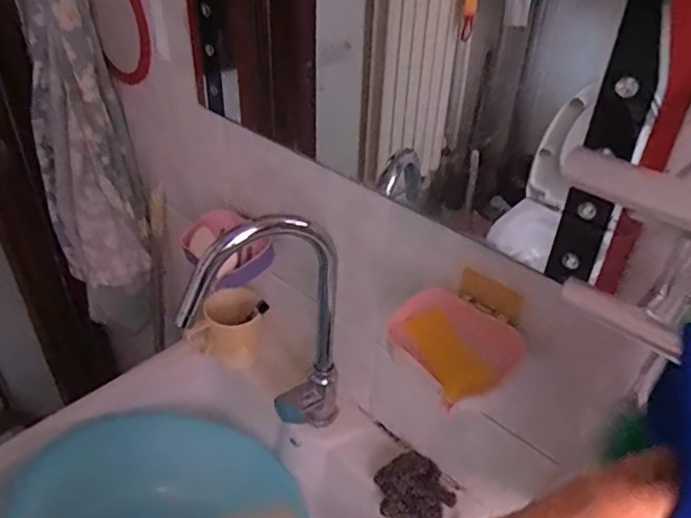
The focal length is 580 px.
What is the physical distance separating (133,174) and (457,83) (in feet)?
4.99

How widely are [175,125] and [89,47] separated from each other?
0.18 meters

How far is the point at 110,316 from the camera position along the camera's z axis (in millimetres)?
1204

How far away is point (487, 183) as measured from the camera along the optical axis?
2.56 meters

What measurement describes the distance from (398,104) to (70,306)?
50.19 inches

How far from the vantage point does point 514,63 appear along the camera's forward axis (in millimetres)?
2173

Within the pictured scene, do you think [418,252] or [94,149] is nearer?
[418,252]

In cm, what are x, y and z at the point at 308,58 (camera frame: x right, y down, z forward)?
(-11.5, -61.6, 177.4)

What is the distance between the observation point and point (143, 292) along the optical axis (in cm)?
117.5

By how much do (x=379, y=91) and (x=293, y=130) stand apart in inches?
13.24

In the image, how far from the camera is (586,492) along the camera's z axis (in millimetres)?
270

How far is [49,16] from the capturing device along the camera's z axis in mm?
917

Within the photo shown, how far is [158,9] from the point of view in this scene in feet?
3.81

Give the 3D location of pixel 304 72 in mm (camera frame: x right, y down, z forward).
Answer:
(-125, -577, 1787)

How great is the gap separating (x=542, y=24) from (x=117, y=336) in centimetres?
178.8

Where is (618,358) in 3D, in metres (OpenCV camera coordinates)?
(0.260, 0.095, 0.551)

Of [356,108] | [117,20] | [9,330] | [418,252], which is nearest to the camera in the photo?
[418,252]

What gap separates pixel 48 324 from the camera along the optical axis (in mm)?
1337

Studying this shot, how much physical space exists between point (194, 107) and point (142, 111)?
86 mm

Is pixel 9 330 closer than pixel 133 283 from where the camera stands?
No

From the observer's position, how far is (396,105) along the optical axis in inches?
80.05

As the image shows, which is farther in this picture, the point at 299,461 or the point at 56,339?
the point at 56,339

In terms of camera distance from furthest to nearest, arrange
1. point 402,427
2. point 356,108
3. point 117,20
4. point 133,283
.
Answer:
point 356,108
point 133,283
point 117,20
point 402,427
